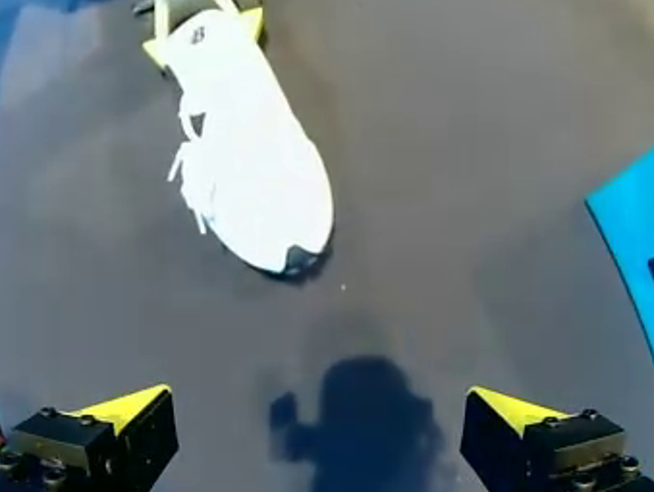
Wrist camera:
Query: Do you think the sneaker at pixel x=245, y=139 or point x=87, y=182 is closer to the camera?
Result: sneaker at pixel x=245, y=139
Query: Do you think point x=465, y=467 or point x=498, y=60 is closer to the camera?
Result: point x=465, y=467
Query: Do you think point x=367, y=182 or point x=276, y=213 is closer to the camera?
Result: point x=276, y=213
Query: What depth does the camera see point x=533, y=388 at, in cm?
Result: 29.6
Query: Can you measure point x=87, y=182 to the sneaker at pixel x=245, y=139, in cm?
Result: 20.3
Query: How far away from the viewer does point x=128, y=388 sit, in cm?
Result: 31.2
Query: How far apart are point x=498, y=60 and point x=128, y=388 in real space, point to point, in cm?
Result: 48.3
